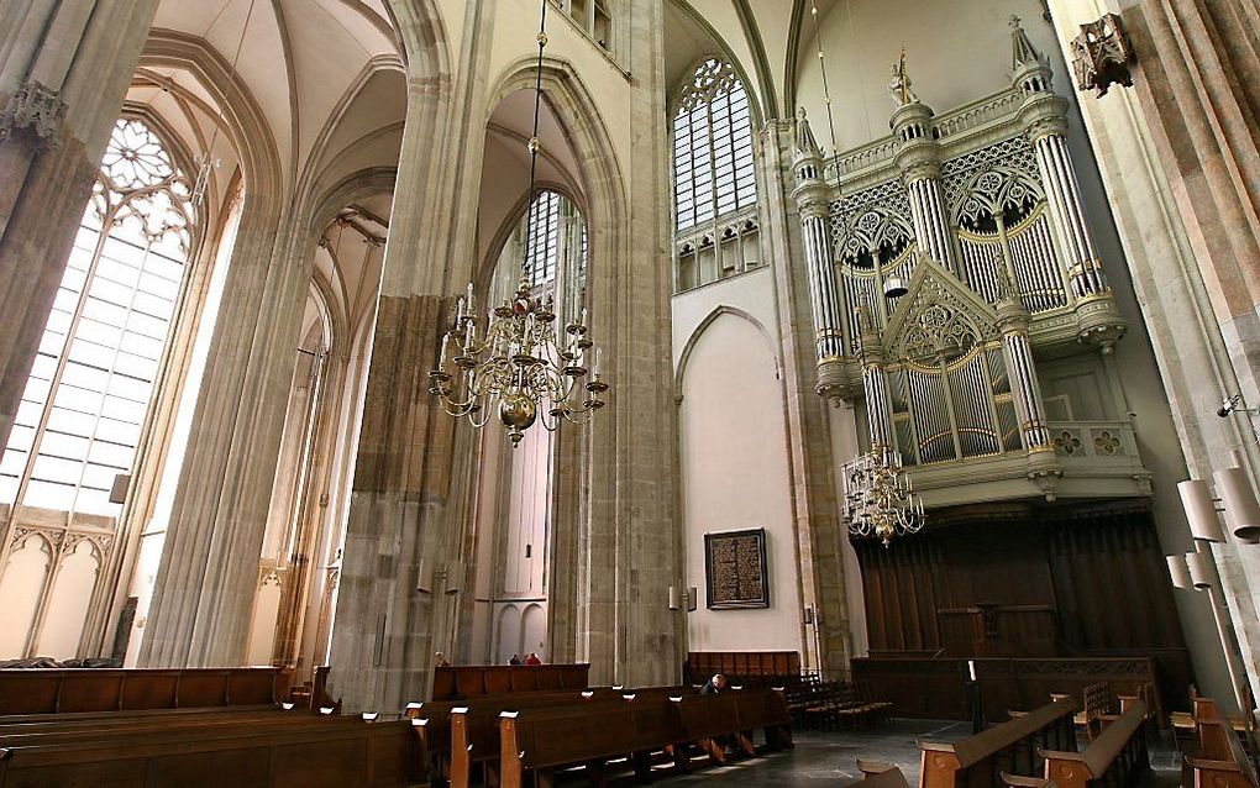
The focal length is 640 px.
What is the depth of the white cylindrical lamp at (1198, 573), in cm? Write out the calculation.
Edge pixels: (1193, 551), (1205, 589)
Physical size ≈ 30.7 cm
Apparent size = √((1205 − 1193)² + (589 − 551)²) = 40 px
Distance = focal length × physical size / apparent size = 640 × 30.7 / 40 = 491.2 cm
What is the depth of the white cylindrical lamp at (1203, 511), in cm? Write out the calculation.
Edge pixels: (1191, 479), (1211, 542)
Physical size ≈ 40.8 cm
Apparent size = √((1211 − 1191)² + (542 − 479)²) = 66 px
Distance = focal length × physical size / apparent size = 640 × 40.8 / 66 = 395.6 cm
